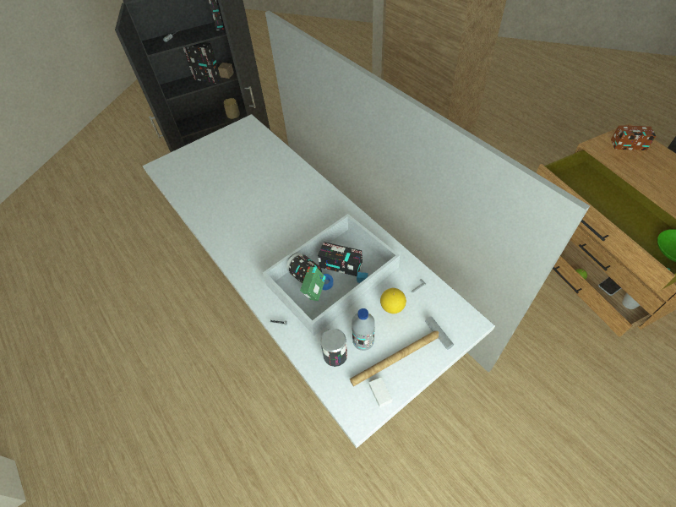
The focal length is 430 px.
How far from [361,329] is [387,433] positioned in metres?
0.78

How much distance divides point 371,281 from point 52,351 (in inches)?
66.21

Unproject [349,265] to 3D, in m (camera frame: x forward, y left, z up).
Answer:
(1.440, -0.038, -0.041)

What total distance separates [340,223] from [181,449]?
1.16m

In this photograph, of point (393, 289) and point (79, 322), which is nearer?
point (393, 289)

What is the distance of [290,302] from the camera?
4.438ft

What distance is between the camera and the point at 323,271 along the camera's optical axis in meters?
1.50

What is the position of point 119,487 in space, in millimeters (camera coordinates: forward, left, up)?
(1706, 867, -927)

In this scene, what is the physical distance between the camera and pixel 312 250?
1.53 m

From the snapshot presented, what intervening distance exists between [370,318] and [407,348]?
0.546ft

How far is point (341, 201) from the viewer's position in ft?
5.58

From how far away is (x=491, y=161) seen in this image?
1.24 metres

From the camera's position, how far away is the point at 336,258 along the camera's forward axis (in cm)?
143.5

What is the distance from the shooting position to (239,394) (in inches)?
75.12

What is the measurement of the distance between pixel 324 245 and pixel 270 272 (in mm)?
202

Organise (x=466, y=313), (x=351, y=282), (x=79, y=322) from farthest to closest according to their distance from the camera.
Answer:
(x=79, y=322)
(x=351, y=282)
(x=466, y=313)

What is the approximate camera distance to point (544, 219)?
3.905 feet

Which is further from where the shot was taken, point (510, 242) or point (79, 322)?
point (79, 322)

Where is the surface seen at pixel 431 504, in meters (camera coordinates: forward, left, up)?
(1.615, -0.351, -0.945)

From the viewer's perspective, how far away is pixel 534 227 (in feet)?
4.06

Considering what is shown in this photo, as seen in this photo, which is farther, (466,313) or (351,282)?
(351,282)

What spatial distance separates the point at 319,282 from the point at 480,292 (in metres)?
0.65

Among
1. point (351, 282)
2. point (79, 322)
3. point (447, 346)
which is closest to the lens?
point (447, 346)
